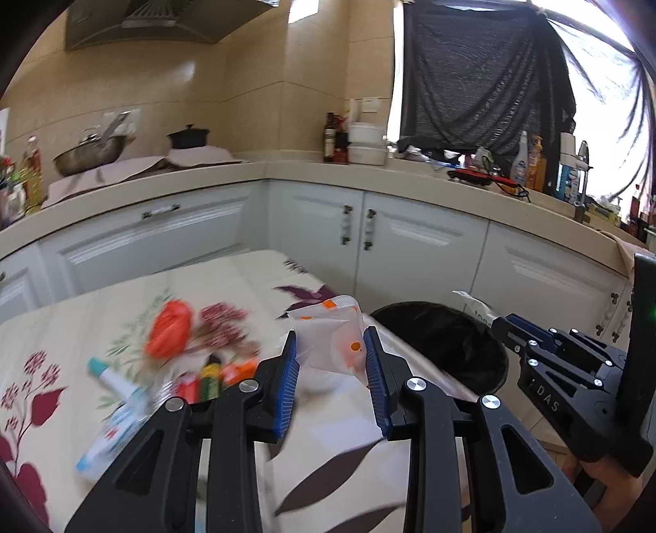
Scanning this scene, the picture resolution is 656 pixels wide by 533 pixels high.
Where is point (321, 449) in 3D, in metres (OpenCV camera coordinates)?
(-0.008, 0.140, 0.167)

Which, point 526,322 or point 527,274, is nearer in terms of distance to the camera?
point 526,322

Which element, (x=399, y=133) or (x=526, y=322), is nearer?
(x=526, y=322)

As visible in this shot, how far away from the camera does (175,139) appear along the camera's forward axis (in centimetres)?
74.3

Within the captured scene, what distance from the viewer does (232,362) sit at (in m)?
0.245

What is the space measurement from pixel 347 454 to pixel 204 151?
0.966m

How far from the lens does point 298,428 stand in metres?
0.184

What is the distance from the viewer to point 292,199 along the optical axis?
821 millimetres

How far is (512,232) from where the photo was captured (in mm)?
459

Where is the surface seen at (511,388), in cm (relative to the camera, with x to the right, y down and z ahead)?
(53.2, 33.5, 54.8)

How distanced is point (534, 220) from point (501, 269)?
5.92 inches

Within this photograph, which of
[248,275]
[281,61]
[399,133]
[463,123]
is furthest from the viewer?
[399,133]

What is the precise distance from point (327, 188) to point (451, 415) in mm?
731

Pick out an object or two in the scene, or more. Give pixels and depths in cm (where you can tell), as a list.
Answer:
- clear orange-printed wrapper (334, 328)
- floral tablecloth (254, 283): 40.0 cm

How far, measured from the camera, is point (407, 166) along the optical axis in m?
1.046

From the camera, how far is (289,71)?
78.3 cm

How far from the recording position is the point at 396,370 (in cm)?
8.9

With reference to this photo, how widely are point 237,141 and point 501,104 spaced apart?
1.282 m
